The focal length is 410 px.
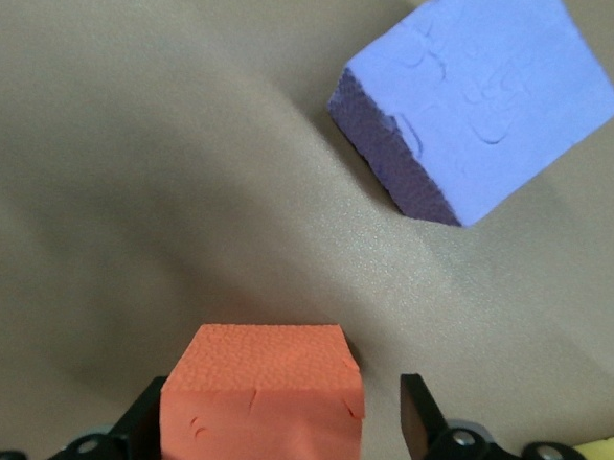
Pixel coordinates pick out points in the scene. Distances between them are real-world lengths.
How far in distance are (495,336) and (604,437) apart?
0.074 meters

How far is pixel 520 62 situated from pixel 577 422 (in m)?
0.166

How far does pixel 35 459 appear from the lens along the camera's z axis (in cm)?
17.0

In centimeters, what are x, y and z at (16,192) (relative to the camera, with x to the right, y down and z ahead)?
(-11.5, -1.5, 16.2)

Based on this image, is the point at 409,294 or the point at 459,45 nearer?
the point at 459,45

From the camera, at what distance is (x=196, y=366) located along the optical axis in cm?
12.6

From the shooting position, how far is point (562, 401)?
0.180m

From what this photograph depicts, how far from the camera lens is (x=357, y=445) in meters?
0.113

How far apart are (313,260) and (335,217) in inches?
0.79

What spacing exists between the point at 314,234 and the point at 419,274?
0.049 meters

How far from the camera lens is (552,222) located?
174 mm

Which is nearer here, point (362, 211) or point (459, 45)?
point (459, 45)

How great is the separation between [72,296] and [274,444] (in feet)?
0.353

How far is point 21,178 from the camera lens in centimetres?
16.2

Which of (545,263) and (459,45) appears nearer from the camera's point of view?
(459,45)

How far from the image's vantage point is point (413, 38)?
0.359ft

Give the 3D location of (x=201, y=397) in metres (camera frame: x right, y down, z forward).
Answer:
(-0.029, 0.046, 0.111)

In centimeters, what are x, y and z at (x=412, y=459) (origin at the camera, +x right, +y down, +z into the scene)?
(3.4, 7.4, 12.8)

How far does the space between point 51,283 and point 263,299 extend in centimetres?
8.6

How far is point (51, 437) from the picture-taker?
0.557 ft

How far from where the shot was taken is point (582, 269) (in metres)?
0.176
